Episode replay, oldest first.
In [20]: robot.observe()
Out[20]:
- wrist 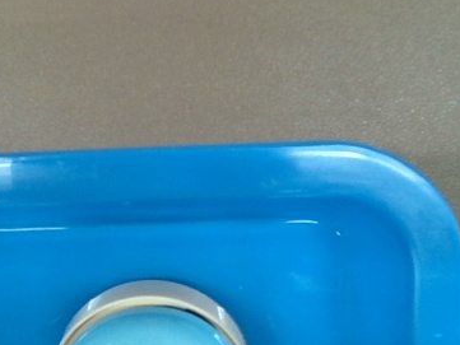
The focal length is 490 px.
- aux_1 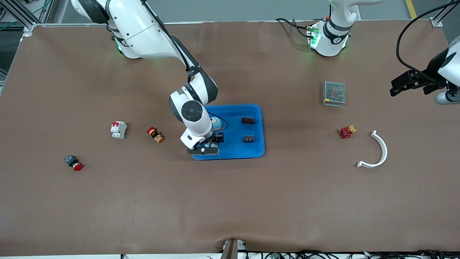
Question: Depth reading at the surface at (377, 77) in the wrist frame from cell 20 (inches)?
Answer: The estimated depth of the surface at (377, 77) in the wrist frame from cell 20 from the camera is 6.4 in.

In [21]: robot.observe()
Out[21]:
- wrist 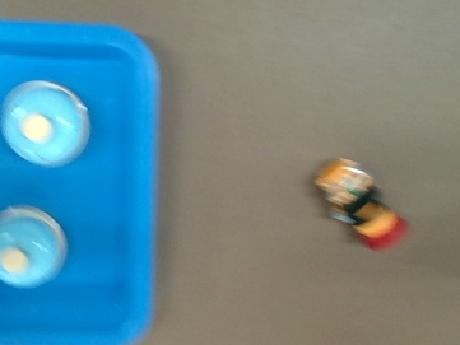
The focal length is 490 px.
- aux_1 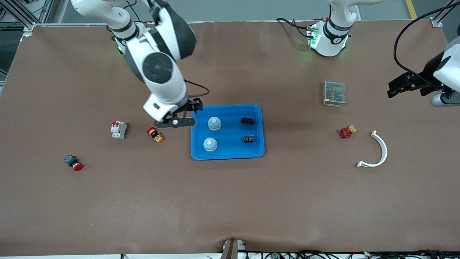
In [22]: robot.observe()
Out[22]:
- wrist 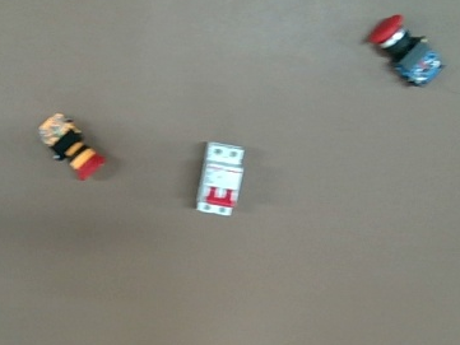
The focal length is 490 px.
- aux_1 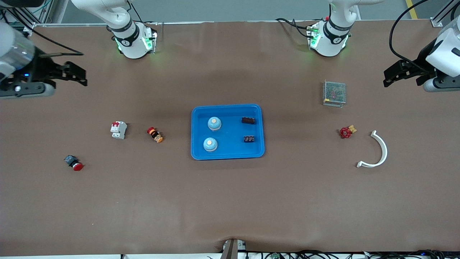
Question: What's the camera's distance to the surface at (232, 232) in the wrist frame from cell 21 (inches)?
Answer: The camera sees the surface at (232, 232) in the wrist frame from cell 21 at a depth of 17.0 in.

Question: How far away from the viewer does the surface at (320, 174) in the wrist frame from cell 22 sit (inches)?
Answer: The distance between the lens and the surface at (320, 174) in the wrist frame from cell 22 is 23.8 in.

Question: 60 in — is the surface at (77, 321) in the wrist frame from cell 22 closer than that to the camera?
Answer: Yes.

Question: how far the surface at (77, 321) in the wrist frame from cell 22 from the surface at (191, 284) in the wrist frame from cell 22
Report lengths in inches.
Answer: A string stretched from the surface at (77, 321) in the wrist frame from cell 22 to the surface at (191, 284) in the wrist frame from cell 22 would measure 6.2 in.

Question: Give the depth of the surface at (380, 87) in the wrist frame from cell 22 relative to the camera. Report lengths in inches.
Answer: The estimated depth of the surface at (380, 87) in the wrist frame from cell 22 from the camera is 23.2 in.

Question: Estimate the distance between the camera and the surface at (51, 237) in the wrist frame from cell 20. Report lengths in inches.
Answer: The camera is separated from the surface at (51, 237) in the wrist frame from cell 20 by 6.2 in.

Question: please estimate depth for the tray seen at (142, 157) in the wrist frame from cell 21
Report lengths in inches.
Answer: The distance between the lens and the tray seen at (142, 157) in the wrist frame from cell 21 is 14.8 in.

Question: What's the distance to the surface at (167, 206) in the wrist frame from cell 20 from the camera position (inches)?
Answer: The distance between the lens and the surface at (167, 206) in the wrist frame from cell 20 is 5.7 in.

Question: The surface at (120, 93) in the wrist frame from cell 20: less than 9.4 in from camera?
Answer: Yes.

